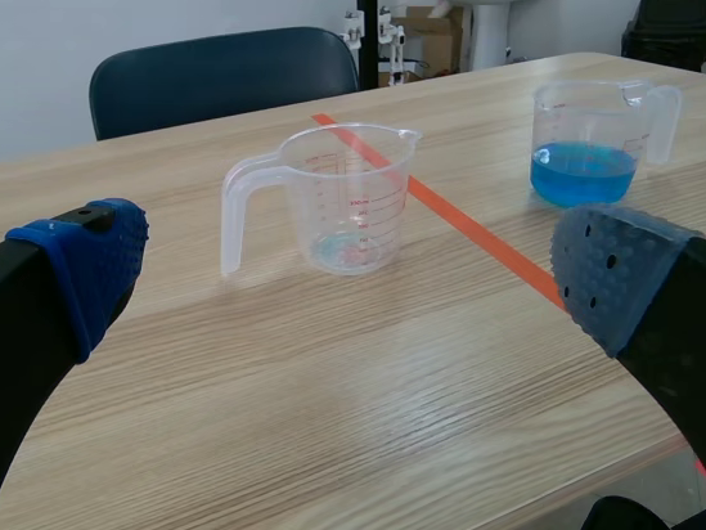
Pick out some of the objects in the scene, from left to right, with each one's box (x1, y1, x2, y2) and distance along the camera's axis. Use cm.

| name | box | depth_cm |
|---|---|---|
| dark blue chair | [90, 27, 359, 140] | 78.6 |
| clear plastic measuring cup | [221, 123, 422, 275] | 30.8 |
| cardboard box | [378, 60, 423, 87] | 244.5 |
| cardboard box | [394, 6, 463, 78] | 224.3 |
| clear plastic measuring cup | [531, 81, 683, 206] | 38.7 |

